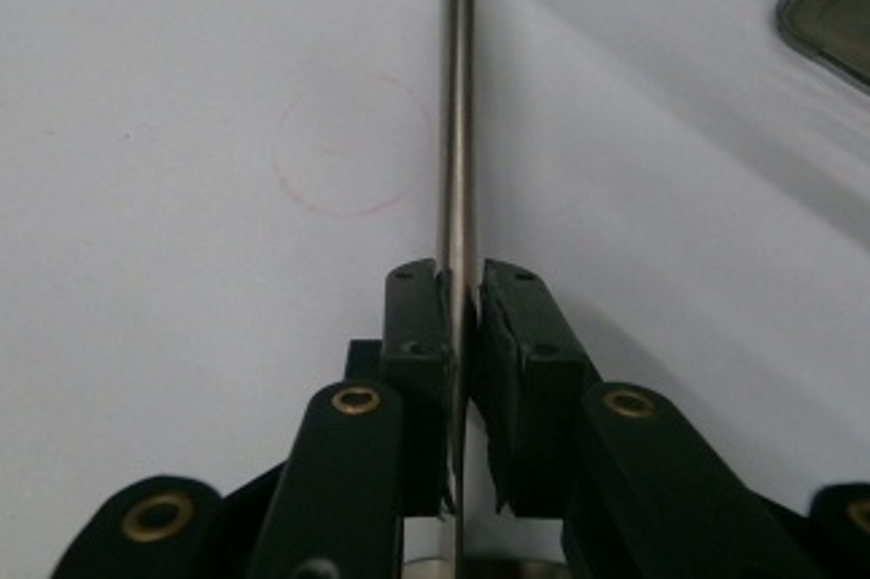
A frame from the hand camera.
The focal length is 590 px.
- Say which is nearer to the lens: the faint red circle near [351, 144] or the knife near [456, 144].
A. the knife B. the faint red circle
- A
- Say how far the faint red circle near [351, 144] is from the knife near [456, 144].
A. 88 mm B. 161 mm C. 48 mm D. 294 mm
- C
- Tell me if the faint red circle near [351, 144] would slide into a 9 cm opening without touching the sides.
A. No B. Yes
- B
